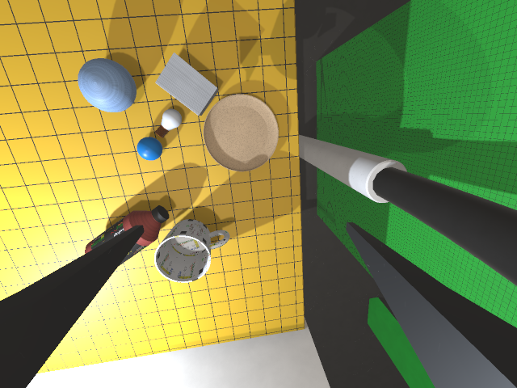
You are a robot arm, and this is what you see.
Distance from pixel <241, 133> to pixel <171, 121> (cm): 12.0
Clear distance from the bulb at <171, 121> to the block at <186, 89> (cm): 1.7
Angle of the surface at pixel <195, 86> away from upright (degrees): 90
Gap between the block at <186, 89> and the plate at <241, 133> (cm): 0.7
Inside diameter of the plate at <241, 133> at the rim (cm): 13.2
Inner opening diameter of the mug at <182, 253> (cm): 9.0
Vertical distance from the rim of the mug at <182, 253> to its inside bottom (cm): 7.5
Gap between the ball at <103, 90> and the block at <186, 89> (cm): 3.2
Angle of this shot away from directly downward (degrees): 19
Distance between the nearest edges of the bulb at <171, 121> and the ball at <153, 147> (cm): 0.8
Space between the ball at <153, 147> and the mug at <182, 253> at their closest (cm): 12.7
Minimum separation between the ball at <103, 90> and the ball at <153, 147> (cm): 4.8
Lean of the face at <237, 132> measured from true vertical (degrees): 90
